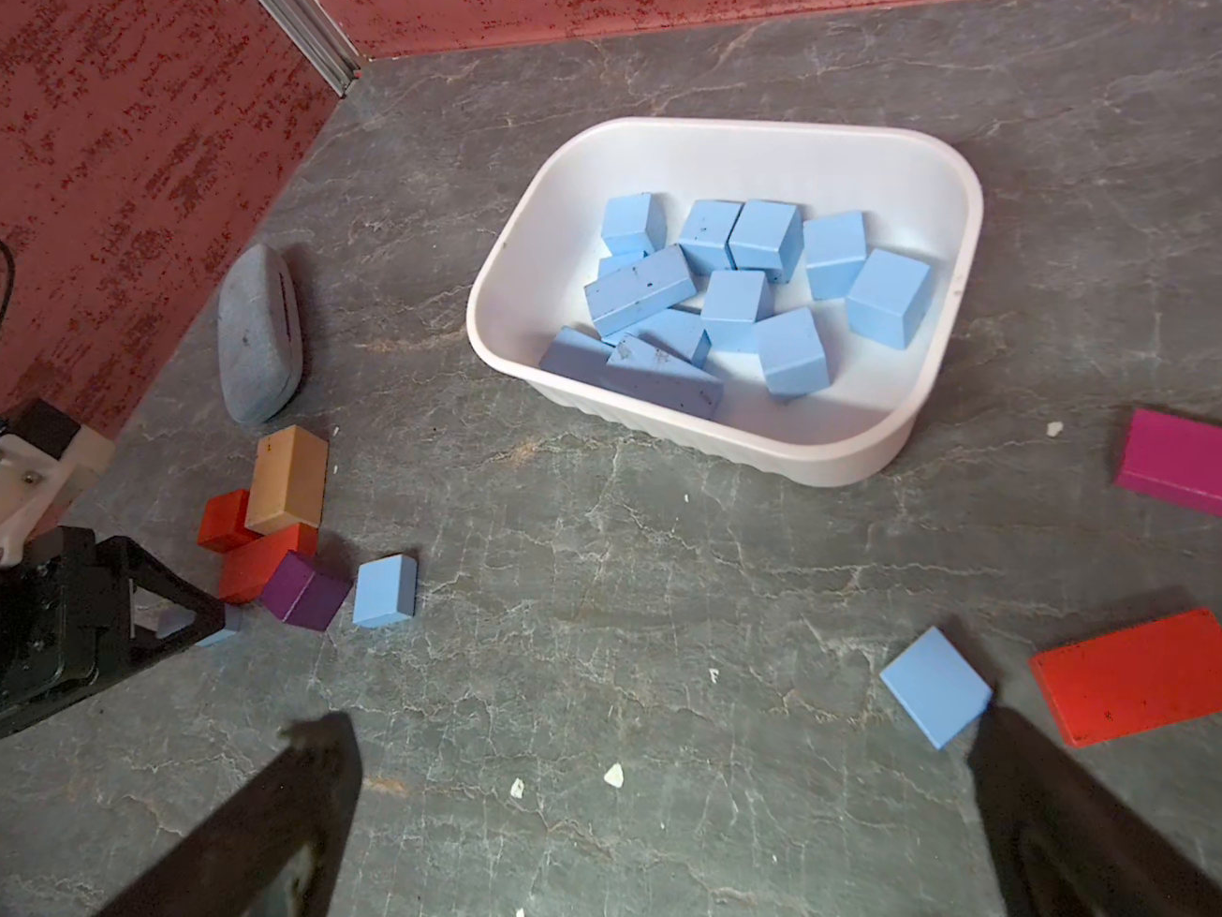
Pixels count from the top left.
the yellow block near (290,456) len: 6 cm
the yellow block near (290,456) observed depth: 40 cm
